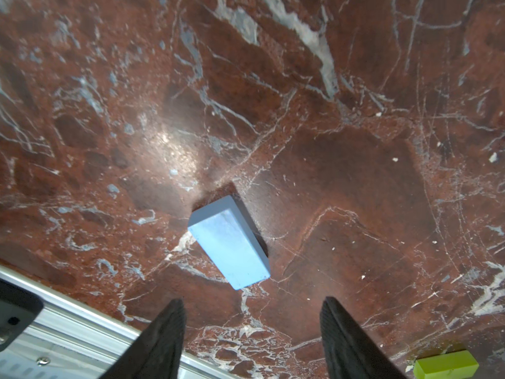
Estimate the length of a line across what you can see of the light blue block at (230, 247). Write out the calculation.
Real size ≈ 6.2 cm
Opposite edges: (206, 205), (251, 284)
Size in the image = √((251 - 206)² + (284 - 205)²) = 91 px
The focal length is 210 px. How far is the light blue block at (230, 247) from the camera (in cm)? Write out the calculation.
Distance = focal length × real size / size in the image = 210 × 6.2 / 91 = 14.3 cm
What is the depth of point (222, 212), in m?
0.121
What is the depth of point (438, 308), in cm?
20.7
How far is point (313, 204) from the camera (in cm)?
14.0
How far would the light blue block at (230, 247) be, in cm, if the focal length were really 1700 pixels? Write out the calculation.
Distance = focal length × real size / size in the image = 1700 × 6.2 / 91 = 115.8 cm
